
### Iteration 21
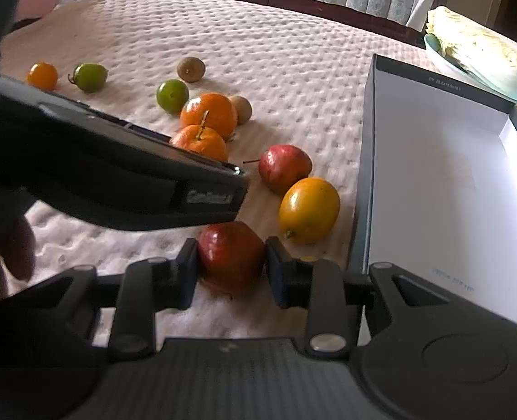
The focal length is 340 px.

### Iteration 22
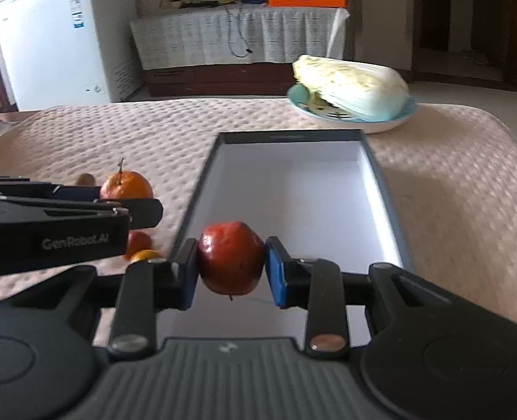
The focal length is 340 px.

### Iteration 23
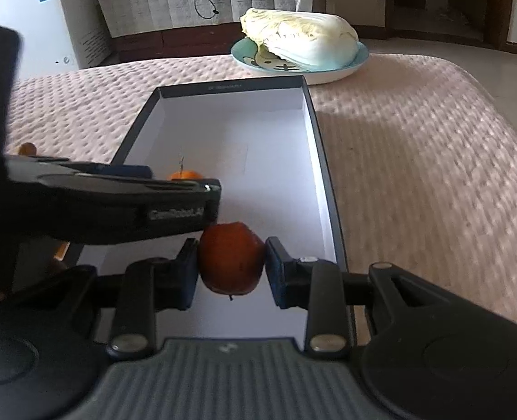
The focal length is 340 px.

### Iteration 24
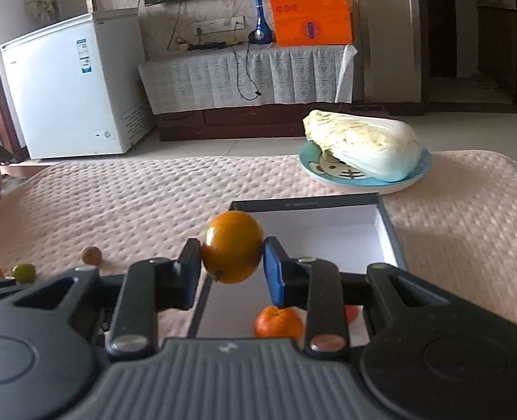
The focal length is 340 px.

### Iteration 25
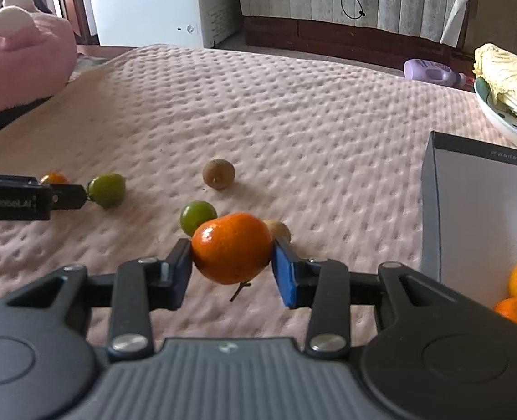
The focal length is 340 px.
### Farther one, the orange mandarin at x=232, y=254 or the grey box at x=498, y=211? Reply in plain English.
The grey box is the farther one.

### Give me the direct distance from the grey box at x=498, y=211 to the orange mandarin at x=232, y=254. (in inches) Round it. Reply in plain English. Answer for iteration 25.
I get 10 inches.

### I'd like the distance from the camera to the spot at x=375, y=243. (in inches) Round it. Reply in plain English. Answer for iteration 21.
About 8 inches.

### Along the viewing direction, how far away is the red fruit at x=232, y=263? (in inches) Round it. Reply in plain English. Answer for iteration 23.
I'd say 5 inches.

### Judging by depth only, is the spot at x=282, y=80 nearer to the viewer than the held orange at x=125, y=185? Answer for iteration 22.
no

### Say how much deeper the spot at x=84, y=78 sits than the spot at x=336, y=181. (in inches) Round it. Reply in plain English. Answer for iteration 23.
Just about 9 inches.

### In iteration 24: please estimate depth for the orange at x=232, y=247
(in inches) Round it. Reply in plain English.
It's about 5 inches away.

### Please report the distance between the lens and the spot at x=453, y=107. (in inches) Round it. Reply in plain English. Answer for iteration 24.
Depth: 81 inches.

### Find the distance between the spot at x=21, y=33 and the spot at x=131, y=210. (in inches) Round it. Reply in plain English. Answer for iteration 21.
Around 18 inches.

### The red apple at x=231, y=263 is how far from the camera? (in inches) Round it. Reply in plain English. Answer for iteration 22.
5 inches.

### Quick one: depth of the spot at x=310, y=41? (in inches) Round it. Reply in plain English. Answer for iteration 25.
Around 63 inches.

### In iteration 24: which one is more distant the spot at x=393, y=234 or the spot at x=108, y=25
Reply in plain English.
The farther one is the spot at x=108, y=25.

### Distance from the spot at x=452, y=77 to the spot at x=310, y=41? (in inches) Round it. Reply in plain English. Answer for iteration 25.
approx 30 inches

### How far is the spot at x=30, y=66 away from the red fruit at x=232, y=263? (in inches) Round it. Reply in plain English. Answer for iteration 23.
Close to 85 inches.

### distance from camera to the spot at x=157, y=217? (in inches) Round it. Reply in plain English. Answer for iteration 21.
Close to 3 inches.

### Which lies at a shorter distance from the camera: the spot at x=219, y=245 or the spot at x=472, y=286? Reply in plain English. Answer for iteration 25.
The spot at x=219, y=245 is closer.

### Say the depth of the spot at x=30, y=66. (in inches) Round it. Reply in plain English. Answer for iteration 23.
About 61 inches.

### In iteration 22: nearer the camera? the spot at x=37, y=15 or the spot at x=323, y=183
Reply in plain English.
The spot at x=323, y=183, by the look of it.

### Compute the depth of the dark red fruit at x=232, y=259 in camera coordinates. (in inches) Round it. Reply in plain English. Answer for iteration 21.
That's 5 inches.

